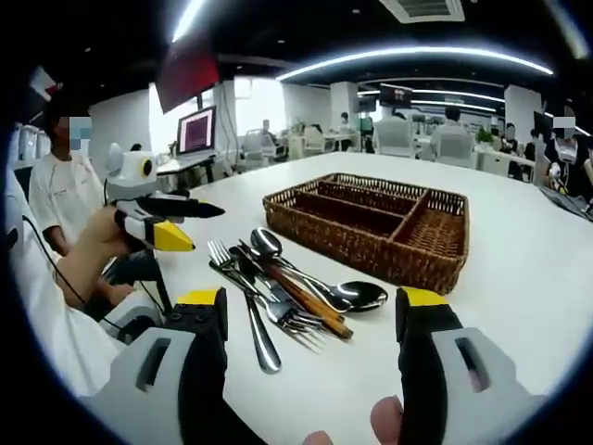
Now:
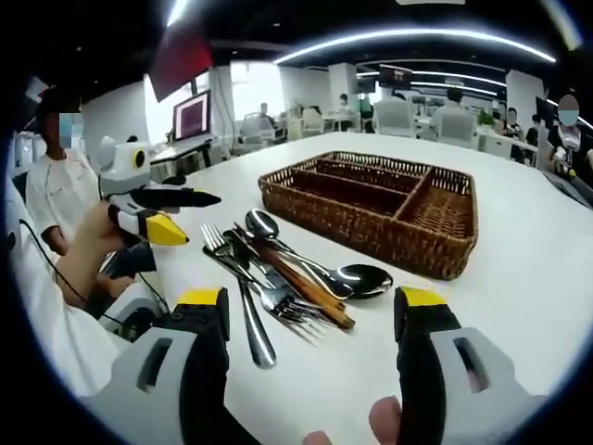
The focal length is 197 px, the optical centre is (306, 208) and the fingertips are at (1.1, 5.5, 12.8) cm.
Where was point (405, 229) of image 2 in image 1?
[399, 250]
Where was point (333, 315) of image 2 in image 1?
[333, 326]
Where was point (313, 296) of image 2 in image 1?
[315, 309]
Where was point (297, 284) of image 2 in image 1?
[300, 298]
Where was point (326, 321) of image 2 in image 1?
[327, 331]
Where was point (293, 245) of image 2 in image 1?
[296, 263]
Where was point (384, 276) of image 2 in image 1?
[379, 292]
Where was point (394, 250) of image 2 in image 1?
[389, 269]
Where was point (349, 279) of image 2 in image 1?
[348, 294]
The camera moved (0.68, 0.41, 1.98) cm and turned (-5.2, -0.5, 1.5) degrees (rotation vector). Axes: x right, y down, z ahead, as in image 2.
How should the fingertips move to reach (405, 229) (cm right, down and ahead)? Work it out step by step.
In image 1: (399, 250)
Lens distortion: small
Without the rotation = (399, 250) rotated by (5.2, 0.5, -1.5) degrees = (401, 229)
Parallax in x = 401 - 405 = -4 px, too small to triangulate
Depth ≈ 18.1 cm
Right of the camera ≈ 10.0 cm
Down from the camera ≈ 2.1 cm
Offset = (right, down, depth) - fingertips = (10.0, 2.1, 18.1) - (1.1, 5.5, 12.8) = (8.9, -3.4, 5.3) cm
Between the fingers? no
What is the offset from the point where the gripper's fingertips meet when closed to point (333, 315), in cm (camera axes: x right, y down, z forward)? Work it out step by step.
In image 1: (333, 326)
Lens distortion: too large to triangulate
Depth ≈ 15.3 cm
Right of the camera ≈ 2.3 cm
Down from the camera ≈ 9.4 cm
Offset = (right, down, depth) - fingertips = (2.3, 9.4, 15.3) - (1.1, 5.5, 12.8) = (1.2, 3.9, 2.5) cm
Between the fingers? no
